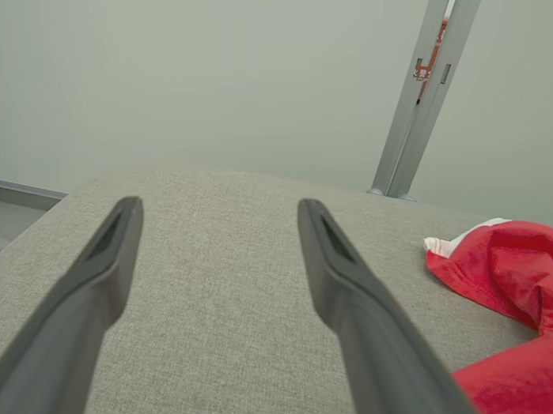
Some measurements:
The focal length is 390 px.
Question: distance from camera to the point at (293,385)?
Answer: About 0.252m.

Question: what is the distance from camera to the point at (192,54) minus the distance to the point at (367,205)
Answer: About 0.250m.

Question: Between the point at (367,205) and the point at (104,125), what's the distance?
Answer: About 0.615m.

Question: Which of the point at (104,125) or the point at (317,25) is the shorter distance from the camera?
Answer: The point at (317,25).

